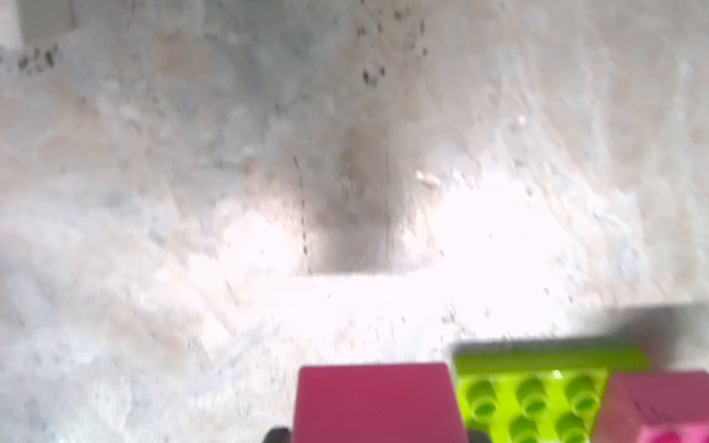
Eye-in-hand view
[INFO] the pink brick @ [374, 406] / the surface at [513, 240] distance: 6.3 cm
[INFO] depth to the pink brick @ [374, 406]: 10.1 cm
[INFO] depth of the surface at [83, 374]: 15.3 cm
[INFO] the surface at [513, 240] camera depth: 13.4 cm
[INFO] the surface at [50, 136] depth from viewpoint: 11.6 cm
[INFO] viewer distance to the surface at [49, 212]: 12.6 cm
